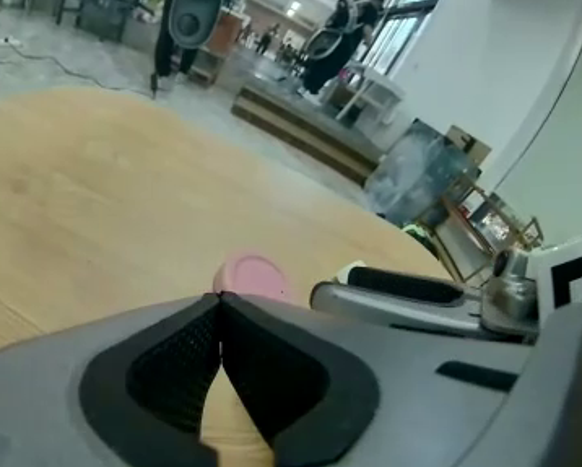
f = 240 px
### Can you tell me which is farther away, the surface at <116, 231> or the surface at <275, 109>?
The surface at <275, 109>.

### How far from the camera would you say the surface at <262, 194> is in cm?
36.6 cm.

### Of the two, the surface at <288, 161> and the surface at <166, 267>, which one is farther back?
The surface at <288, 161>.

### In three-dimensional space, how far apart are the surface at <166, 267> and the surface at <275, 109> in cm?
230.2 cm.

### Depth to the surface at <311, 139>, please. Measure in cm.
225.1 cm.

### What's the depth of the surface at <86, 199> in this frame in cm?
17.5 cm.

